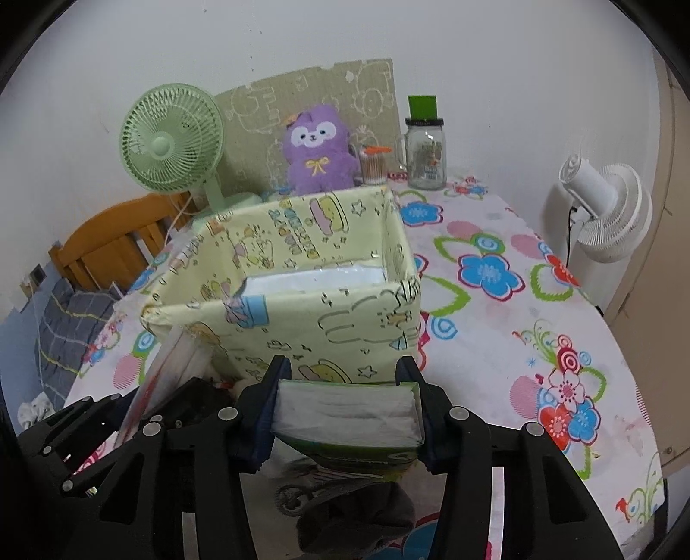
Which one is closer to the lens, the spot at column 345, row 307 or the spot at column 500, row 264, in this image? Tell me briefly.
Answer: The closer one is the spot at column 345, row 307.
Depth estimate for the spot at column 310, row 200, please. Roughly is fine. Tell me briefly.
Answer: It's 25 cm away.
What's the range from the camera to the spot at column 468, row 381? Roughly is fine. Tell me briefly.
Answer: 18 cm, roughly.
